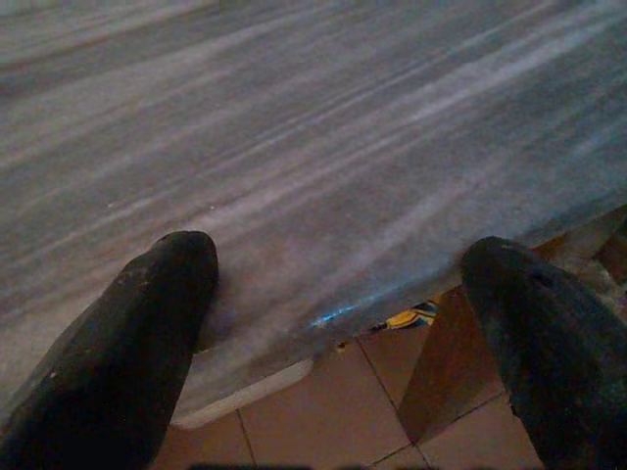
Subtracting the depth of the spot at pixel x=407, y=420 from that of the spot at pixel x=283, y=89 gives -19.5 inches.
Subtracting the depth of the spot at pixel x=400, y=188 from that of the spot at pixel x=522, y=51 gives 1.9 inches.
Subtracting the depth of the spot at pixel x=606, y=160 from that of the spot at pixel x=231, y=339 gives -1.3 inches.
